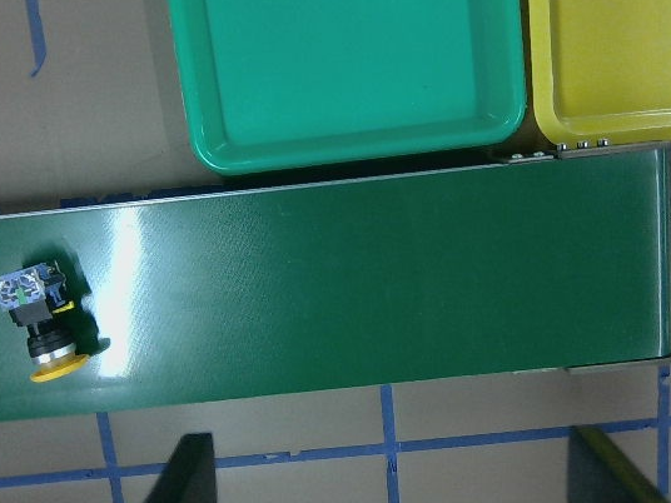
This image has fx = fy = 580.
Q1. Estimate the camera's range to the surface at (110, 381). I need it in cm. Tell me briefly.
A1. Depth: 43.3 centimetres.

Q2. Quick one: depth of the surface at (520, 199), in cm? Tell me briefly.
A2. Looks like 39.7 centimetres.

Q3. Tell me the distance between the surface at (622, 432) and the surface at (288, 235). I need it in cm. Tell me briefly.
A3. Approximately 34.5 centimetres.

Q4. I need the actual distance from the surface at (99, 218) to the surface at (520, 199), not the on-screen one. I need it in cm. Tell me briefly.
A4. I get 29.2 centimetres.

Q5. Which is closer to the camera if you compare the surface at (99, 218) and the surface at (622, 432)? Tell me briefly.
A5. The surface at (99, 218), it seems.

